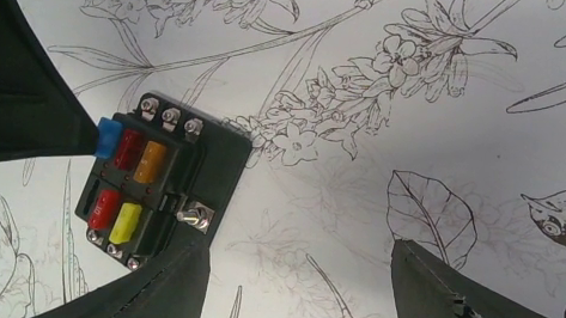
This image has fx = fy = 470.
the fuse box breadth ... 6.9 centimetres
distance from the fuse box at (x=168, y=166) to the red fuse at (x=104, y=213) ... 4.0 centimetres
